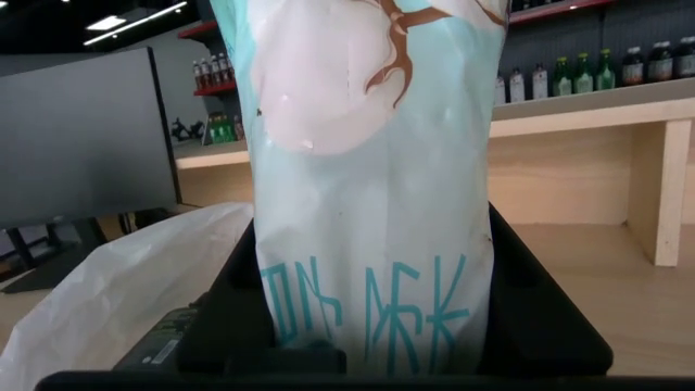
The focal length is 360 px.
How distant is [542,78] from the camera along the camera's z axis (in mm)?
1527

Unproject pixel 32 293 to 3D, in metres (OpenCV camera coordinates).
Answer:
(-0.613, 0.189, 0.698)

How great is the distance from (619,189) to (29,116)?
40.40 inches

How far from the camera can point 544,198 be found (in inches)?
18.65

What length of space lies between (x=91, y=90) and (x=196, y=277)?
0.48 m

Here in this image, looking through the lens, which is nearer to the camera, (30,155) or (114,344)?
(114,344)

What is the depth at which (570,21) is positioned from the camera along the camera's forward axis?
1521mm

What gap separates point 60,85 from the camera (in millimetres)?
686

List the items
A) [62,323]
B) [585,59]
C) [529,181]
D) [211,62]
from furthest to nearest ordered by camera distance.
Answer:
1. [211,62]
2. [585,59]
3. [529,181]
4. [62,323]

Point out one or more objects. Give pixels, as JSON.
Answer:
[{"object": "pack", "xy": [369, 185]}]

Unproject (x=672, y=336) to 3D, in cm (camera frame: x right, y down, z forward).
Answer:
(25.4, 10.7, 27.5)

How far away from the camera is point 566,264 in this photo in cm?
39.2

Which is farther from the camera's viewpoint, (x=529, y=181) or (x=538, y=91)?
(x=538, y=91)

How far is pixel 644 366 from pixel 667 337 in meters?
0.04

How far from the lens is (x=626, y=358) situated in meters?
0.27

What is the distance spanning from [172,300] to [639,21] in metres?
1.91

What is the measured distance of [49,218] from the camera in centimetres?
75.3

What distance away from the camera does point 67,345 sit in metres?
0.36
